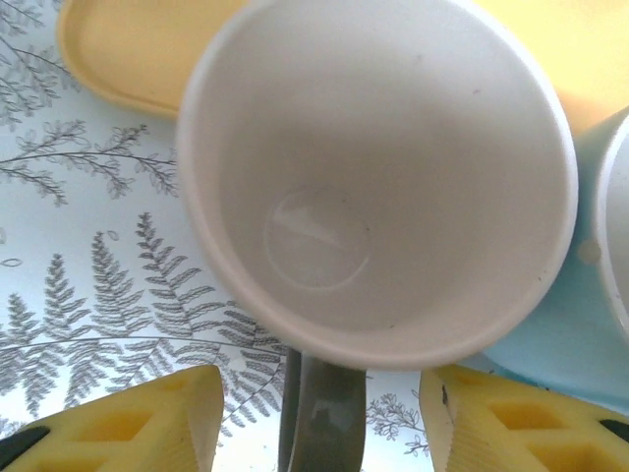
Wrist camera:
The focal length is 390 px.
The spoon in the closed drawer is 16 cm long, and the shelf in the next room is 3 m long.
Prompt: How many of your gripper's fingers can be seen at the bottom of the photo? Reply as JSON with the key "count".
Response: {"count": 2}

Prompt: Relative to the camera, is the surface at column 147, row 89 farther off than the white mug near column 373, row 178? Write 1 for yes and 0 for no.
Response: 1

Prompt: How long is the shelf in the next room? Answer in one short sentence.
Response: The shelf in the next room is 3 m long.

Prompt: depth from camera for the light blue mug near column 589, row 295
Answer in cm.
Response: 7.8 cm.

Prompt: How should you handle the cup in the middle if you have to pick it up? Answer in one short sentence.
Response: Grip it gently but firmly and keep it upright, as it could chip or break if dropped.

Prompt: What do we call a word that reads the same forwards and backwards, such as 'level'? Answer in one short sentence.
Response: A word that reads the same both ways is called a palindrome.

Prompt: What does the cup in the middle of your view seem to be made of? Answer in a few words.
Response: Glazed ceramic, it seems.

